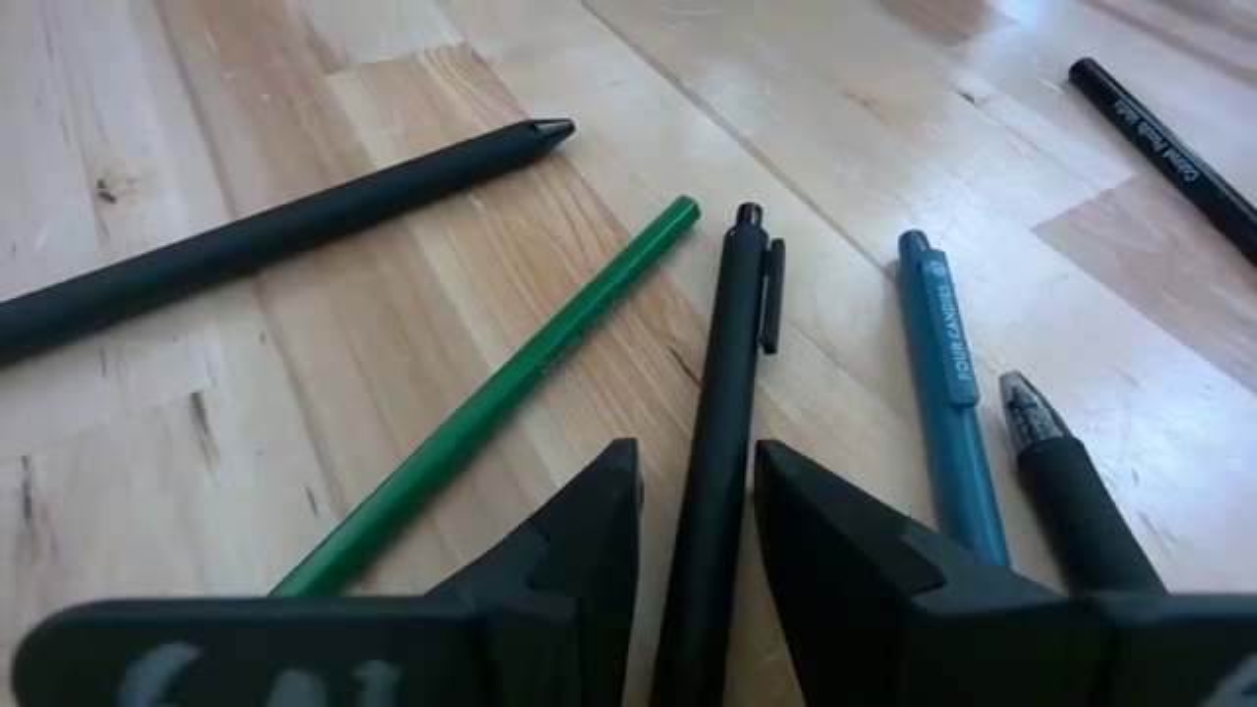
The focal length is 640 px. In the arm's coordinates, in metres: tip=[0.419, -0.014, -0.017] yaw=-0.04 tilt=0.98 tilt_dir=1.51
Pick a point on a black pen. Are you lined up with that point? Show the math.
Black pen: at (717, 421)
Spot straight below the gripper: (693, 470)
Gap right in the picture ≈ 0.005 m
Gap up in the picture ≈ 0.008 m
Picture right, in the arm's axes = (cos(yaw), sin(yaw)) = (cos(-0.04), sin(-0.04)) = (0.999, -0.040)
Picture up, in the arm's axes = (-sin(yaw), cos(yaw)) = (0.040, 0.999)
Move = gap right * picture right + gap up * picture up = 0.005 * (0.999, -0.040) + 0.008 * (0.040, 0.999) = (0.005, 0.008) m
Target = tip + move = (0.419, -0.014) + (0.005, 0.008) = (0.424, -0.006) m
Distance to move = sqrt(0.005^2 + 0.008^2) = 0.009 m
Lined up (within 0.02 m)? 0.009 < 0.02, so yes
